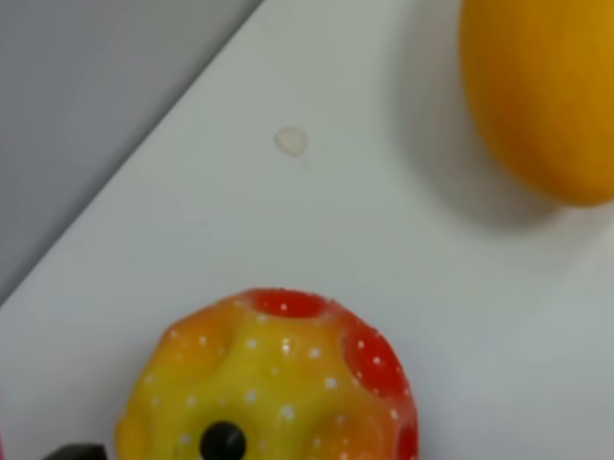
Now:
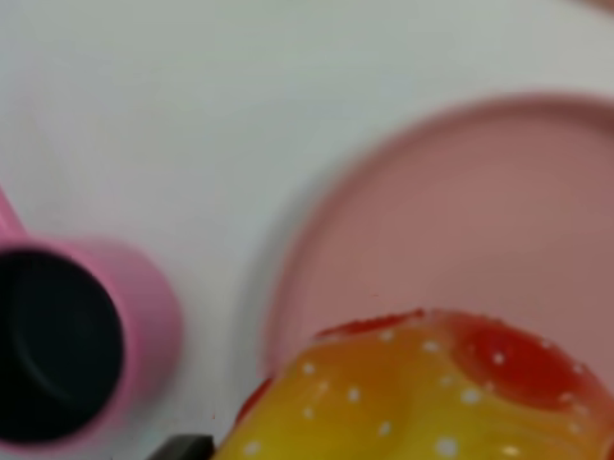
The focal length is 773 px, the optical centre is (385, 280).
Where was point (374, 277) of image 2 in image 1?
out of view
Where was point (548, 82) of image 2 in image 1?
out of view
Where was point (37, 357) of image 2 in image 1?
out of view
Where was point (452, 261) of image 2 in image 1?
out of view
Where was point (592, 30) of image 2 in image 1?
out of view
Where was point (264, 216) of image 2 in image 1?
out of view
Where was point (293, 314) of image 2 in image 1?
out of view
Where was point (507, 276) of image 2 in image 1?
out of view
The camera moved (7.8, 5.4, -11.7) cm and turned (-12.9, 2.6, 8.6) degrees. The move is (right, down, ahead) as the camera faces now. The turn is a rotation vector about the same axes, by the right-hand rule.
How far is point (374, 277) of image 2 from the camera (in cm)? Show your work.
Match in image 1: out of view, so can't triangulate
Depth ~ 29.0 cm
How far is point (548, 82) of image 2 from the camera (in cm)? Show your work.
Match in image 1: out of view, so can't triangulate
Depth ~ 28.3 cm
